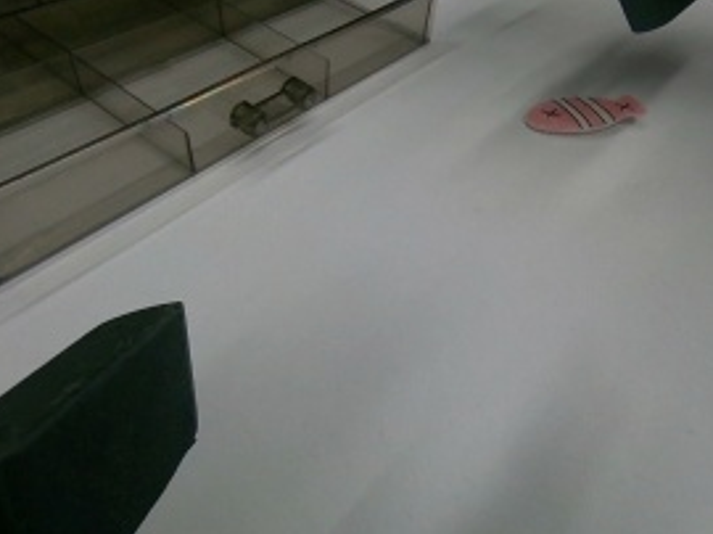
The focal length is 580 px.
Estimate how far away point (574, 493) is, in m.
0.148
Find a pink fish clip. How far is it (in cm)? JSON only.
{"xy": [574, 114], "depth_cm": 25.7}
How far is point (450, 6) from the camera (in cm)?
32.4
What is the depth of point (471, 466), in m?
0.150
